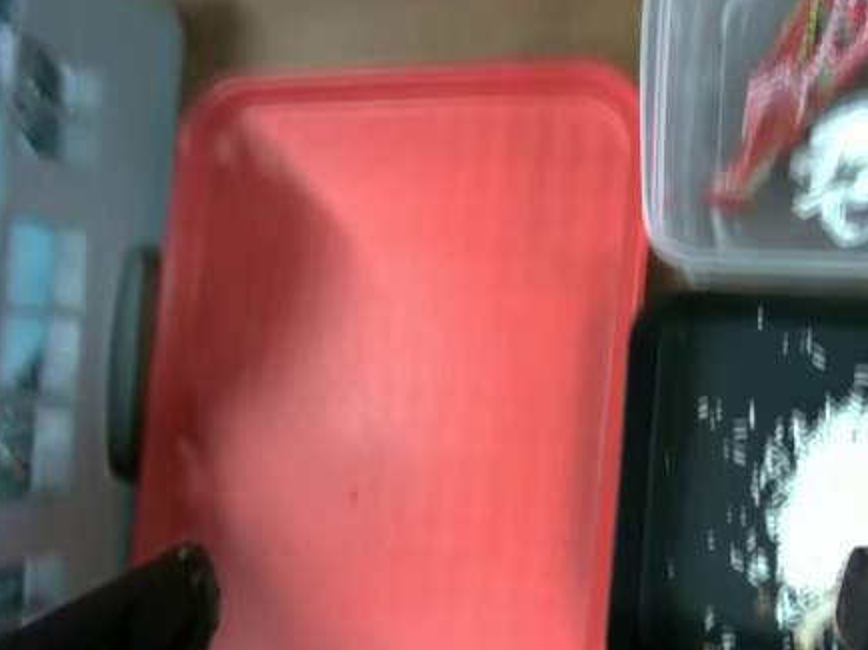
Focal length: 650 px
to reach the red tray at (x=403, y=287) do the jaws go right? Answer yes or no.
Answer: No
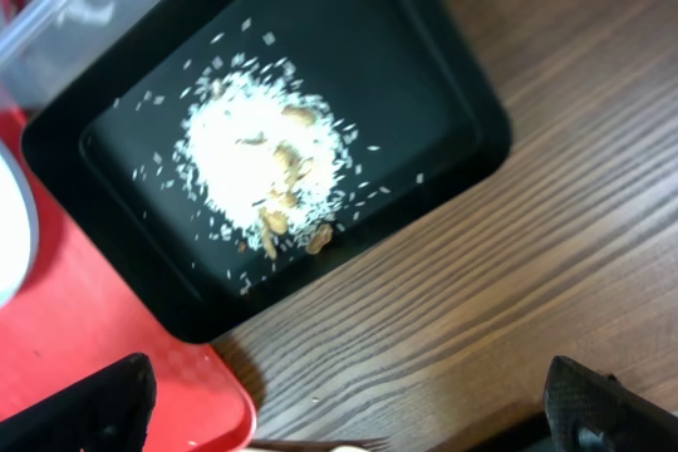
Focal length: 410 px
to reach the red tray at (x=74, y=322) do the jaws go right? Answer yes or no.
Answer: No
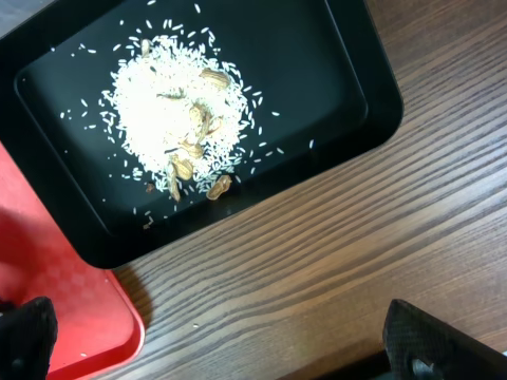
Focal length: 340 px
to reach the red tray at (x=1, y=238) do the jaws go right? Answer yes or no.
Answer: No
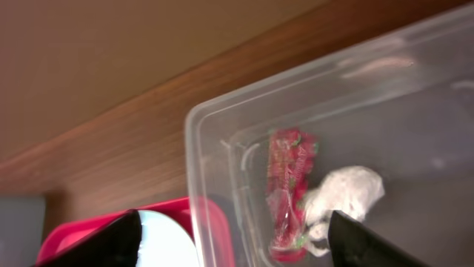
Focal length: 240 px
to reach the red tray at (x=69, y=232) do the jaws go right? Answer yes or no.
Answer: No
